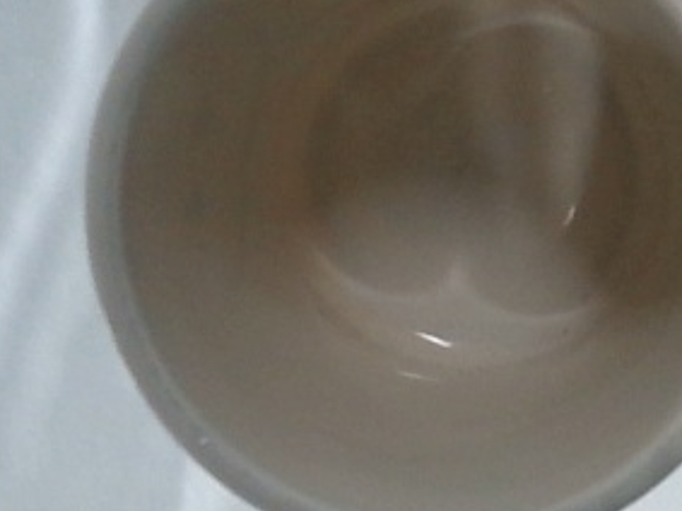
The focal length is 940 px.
Estimate the camera's range to point (528, 413). 16.2 centimetres
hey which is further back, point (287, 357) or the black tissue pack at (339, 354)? black tissue pack not found
Could you tell me how far apart the mug at (437, 206) and point (292, 237) really are? 3.2 centimetres
Taking 6 centimetres as the threshold, is point (488, 471) beyond it from the camera? Yes or no? yes
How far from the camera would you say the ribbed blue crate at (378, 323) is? not in this picture
